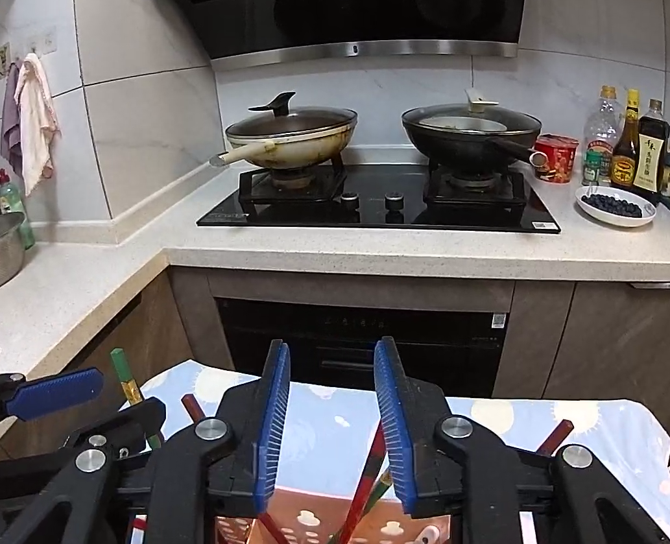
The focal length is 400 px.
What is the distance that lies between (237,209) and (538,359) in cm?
72.8

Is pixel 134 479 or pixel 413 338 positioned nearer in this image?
pixel 134 479

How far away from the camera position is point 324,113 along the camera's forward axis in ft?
2.930

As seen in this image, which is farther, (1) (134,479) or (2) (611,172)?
(2) (611,172)

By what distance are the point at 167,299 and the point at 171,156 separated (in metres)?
0.412

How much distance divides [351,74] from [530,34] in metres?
0.545

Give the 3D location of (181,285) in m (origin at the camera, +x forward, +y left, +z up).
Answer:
(0.812, 0.324, -0.031)

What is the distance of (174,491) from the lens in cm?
6.4

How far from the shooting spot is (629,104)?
0.760m

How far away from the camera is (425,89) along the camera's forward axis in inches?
41.03

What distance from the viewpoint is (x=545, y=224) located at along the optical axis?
70.0 centimetres

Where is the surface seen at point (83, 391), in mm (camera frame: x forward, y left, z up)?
(166, 124, -61)

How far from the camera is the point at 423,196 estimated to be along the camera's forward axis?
0.859 metres

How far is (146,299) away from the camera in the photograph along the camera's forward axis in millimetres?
726

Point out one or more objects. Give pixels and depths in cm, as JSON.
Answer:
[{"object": "red chopstick", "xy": [370, 466], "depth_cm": 17.0}]

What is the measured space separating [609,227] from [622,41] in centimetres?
66.2

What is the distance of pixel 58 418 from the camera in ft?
1.620

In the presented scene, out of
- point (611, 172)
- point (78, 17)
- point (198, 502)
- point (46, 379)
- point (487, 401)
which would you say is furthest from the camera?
point (611, 172)
